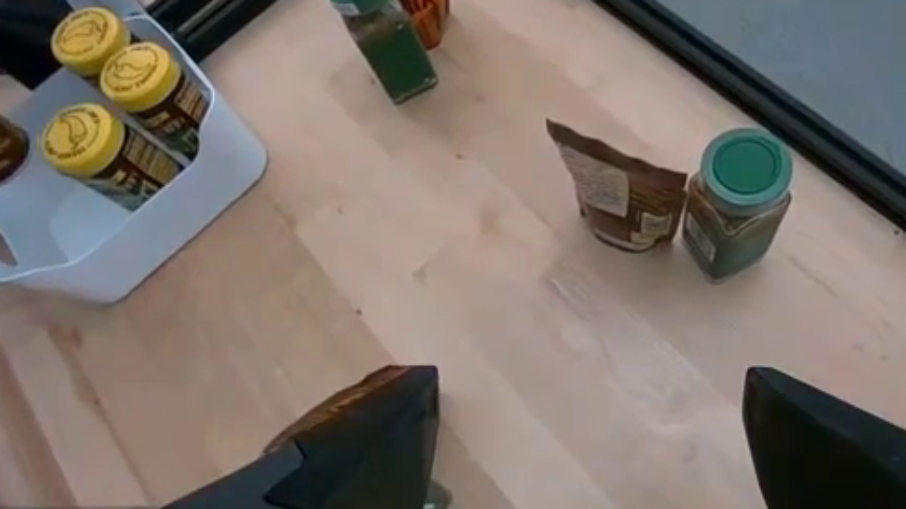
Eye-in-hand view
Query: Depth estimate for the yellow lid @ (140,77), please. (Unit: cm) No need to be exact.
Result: approximately 39 centimetres
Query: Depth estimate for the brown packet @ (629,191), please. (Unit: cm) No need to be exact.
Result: approximately 34 centimetres
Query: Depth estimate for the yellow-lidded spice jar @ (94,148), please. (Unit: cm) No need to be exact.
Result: approximately 38 centimetres
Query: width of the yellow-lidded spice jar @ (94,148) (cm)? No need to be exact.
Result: approximately 5 centimetres
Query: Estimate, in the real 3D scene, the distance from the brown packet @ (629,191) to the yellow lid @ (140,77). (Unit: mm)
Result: approximately 323 millimetres
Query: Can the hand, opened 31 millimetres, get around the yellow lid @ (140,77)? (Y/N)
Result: N
